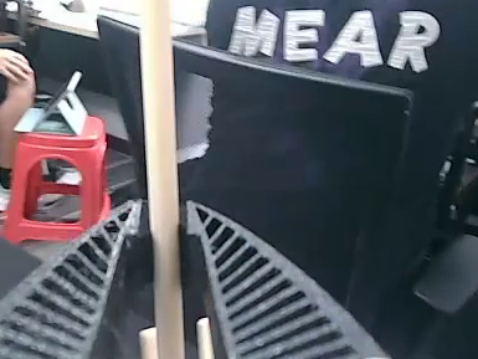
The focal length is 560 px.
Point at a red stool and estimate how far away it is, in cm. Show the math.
Location: (83, 152)
Edges: (51, 134), (57, 240)
Span in the image = sqrt((57 - 51)^2 + (240 - 134)^2) = 106 px
Real span ≈ 32.7 cm
Distance = focal length * real span / span in the image = 560 * 32.7 / 106 = 172.8 cm
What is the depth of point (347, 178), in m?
0.621
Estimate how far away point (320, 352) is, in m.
0.084
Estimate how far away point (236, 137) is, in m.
0.686
